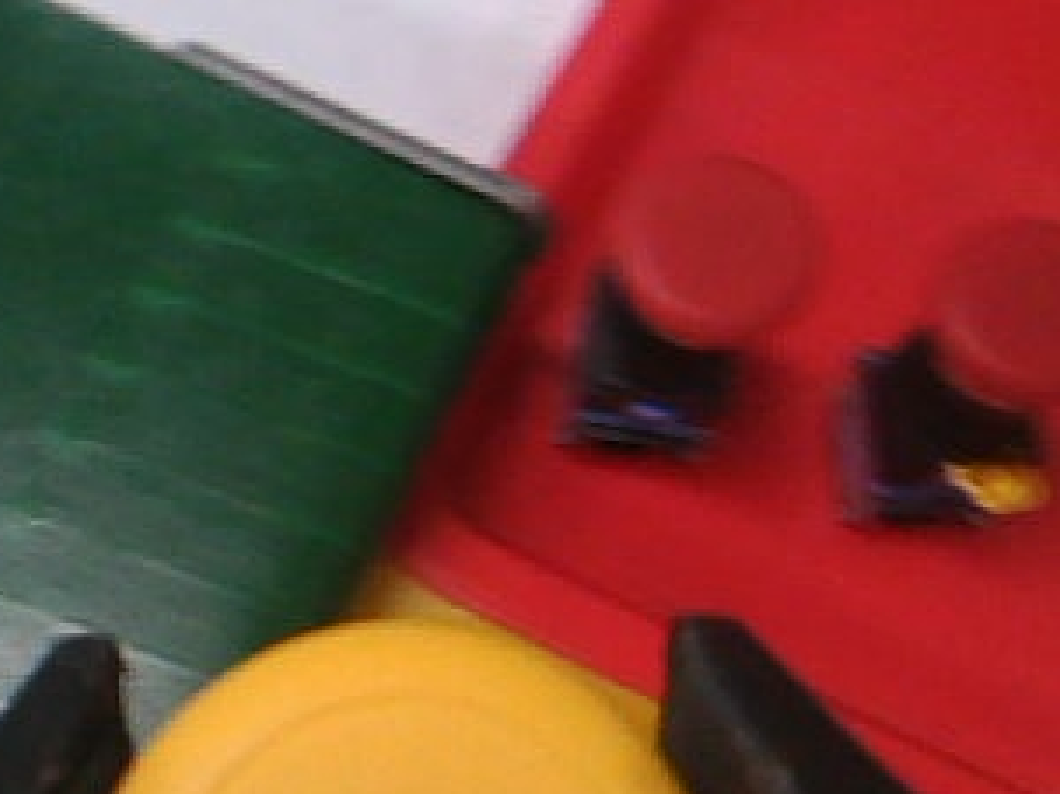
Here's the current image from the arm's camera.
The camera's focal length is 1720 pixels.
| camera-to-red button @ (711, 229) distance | 31.1cm |
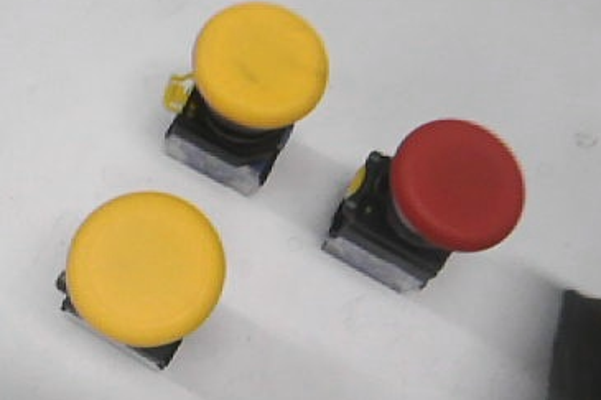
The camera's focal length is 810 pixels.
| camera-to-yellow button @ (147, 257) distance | 19.6cm |
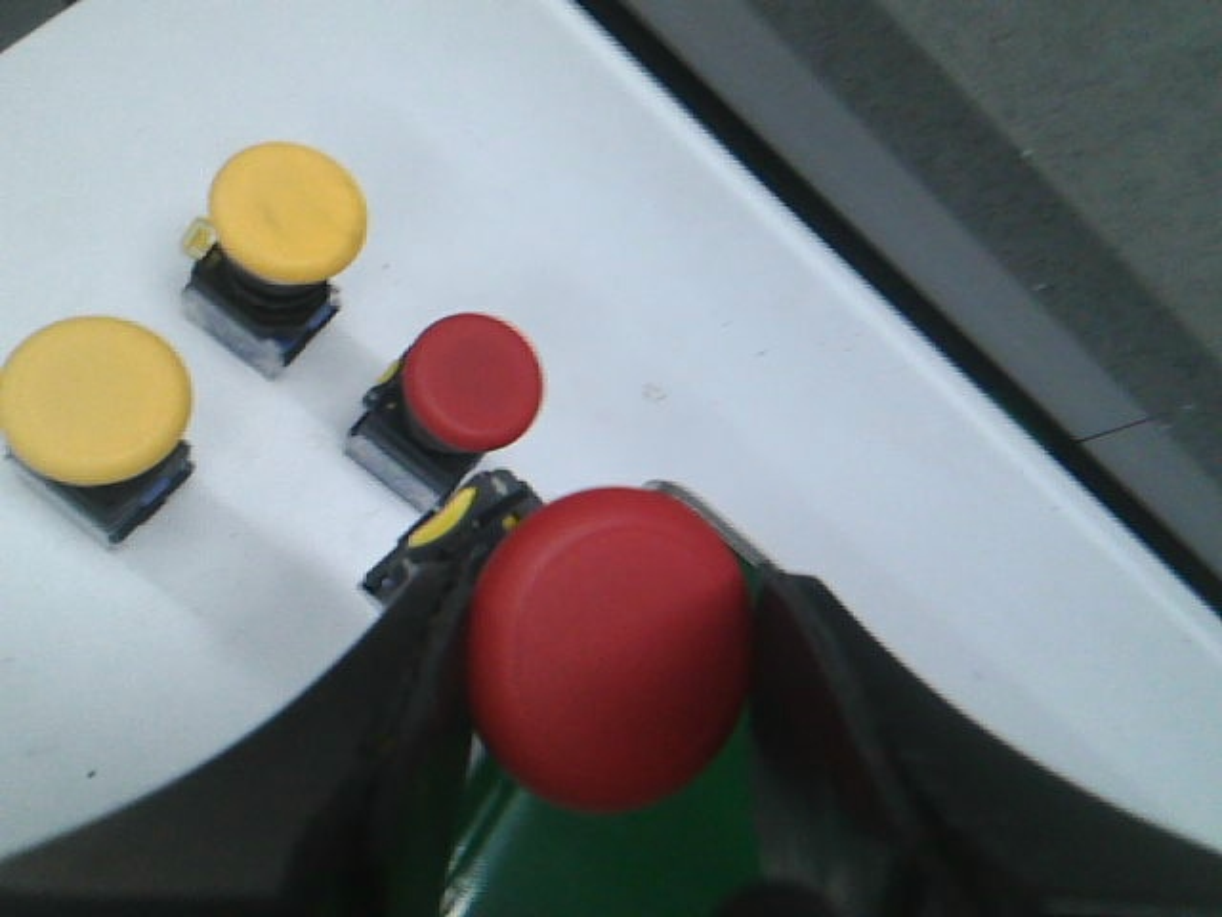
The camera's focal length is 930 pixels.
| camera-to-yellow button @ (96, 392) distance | 20.7cm |
